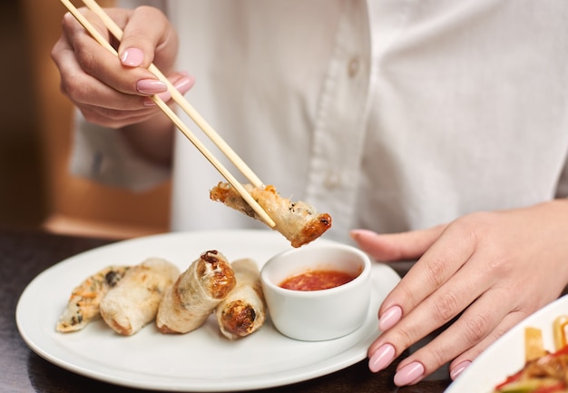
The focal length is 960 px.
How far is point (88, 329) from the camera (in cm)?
60.4
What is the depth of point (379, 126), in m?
0.741
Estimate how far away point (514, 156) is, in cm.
73.0
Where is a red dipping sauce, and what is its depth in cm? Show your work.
Position in the image: (317, 280)
Endpoints: (279, 284), (356, 276)
Apparent size = √((356 − 279)² + (284 − 276)²) = 77 px
Physical size ≈ 4.9 cm
Depth = focal length × physical size / apparent size = 960 × 4.9 / 77 = 61.1 cm
